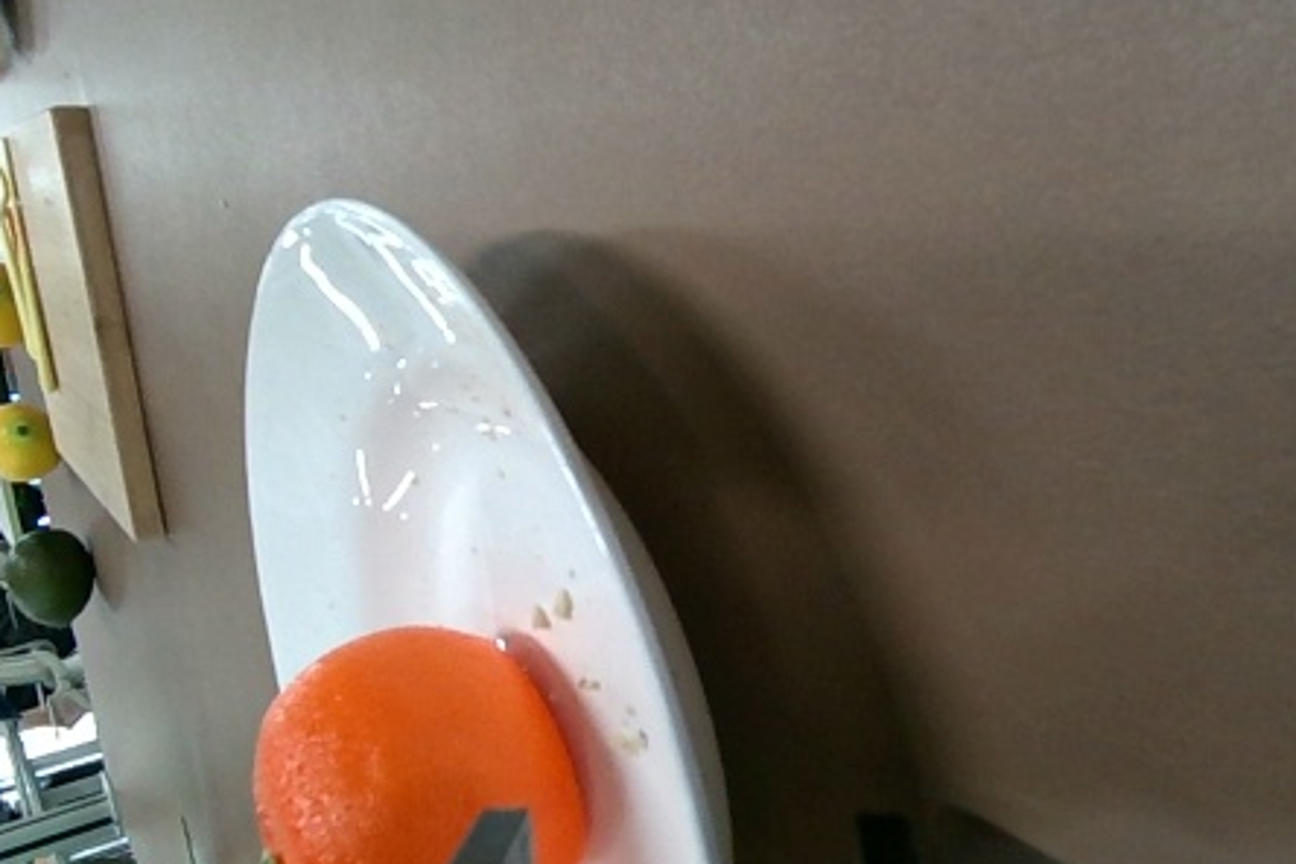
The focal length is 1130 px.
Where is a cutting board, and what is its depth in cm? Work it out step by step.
Position in the image: (97, 410)
Edge pixels: (42, 113), (114, 519)
Span in the image = sqrt((114 - 42)^2 + (519 - 113)^2) = 412 px
Actual span: about 23.1 cm
Distance from the camera = focal length * actual span / span in the image = 1130 * 23.1 / 412 = 63.4 cm
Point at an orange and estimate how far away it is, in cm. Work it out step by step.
Position in the image: (415, 731)
Edge pixels: (254, 789), (572, 773)
Span in the image = sqrt((572 - 254)^2 + (789 - 773)^2) = 318 px
Actual span: about 6.1 cm
Distance from the camera = focal length * actual span / span in the image = 1130 * 6.1 / 318 = 21.7 cm
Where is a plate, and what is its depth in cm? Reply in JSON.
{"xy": [421, 488], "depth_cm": 26.7}
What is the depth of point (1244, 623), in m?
0.12
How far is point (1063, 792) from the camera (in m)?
0.14
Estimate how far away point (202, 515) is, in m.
0.54
